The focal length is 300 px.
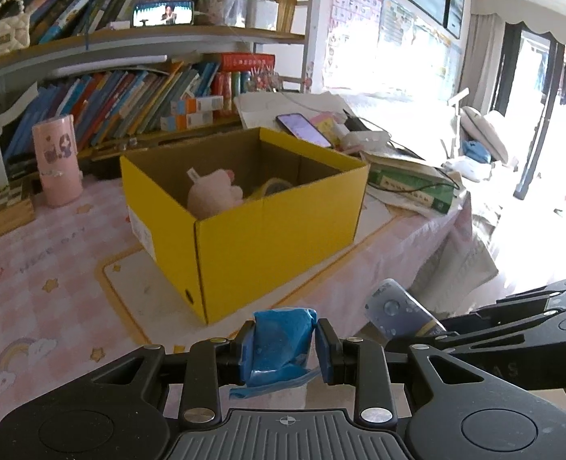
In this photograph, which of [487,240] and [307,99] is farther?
[487,240]

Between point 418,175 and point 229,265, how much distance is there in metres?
0.488

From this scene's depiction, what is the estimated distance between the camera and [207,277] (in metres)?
0.247

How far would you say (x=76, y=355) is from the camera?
0.222 meters

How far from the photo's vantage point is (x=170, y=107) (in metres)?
0.747

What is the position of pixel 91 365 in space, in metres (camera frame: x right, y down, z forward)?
(-0.178, 0.120, 0.217)

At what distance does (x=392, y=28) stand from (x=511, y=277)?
1867mm

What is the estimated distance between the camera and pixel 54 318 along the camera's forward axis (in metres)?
0.252

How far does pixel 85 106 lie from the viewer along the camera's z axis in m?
0.577

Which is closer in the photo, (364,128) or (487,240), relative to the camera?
(364,128)

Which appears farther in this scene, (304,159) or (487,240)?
(487,240)

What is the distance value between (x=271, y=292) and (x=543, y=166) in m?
4.447

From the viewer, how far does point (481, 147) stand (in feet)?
7.723

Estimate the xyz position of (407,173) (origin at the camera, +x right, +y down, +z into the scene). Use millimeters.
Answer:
(259, -122, 588)

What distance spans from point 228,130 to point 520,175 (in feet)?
12.499

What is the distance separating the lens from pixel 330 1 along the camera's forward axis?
45.68 inches

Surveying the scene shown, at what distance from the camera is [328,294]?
329mm

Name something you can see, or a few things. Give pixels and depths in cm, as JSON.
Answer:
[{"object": "crumpled blue plastic bag", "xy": [280, 346], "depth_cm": 12.8}, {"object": "pink checked tablecloth", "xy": [45, 290], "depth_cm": 28.3}, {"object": "pink plush toy", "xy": [213, 195], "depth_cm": 36.8}]
